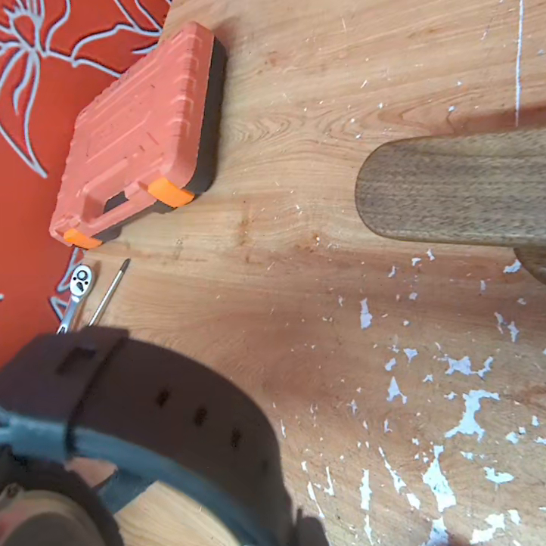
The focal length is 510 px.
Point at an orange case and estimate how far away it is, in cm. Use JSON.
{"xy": [145, 138], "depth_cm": 54.4}
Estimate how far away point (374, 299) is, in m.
0.35
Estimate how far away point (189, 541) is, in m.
0.40
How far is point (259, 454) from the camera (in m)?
0.09
